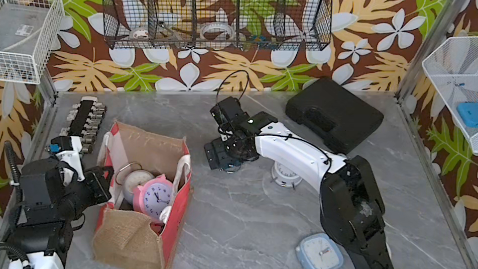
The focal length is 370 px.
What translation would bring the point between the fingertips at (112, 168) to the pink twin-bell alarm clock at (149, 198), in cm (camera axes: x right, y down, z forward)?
7.1, 7.4, 5.6
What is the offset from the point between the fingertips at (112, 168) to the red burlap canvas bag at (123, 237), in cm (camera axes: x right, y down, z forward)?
3.3, 13.8, -3.4
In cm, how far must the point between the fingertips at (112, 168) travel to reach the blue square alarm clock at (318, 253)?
51.1
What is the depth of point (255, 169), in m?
1.03
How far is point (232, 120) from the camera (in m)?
0.80
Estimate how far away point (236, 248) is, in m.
0.90
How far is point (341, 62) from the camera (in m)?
1.17
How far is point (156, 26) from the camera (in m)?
1.00
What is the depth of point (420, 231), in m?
0.94
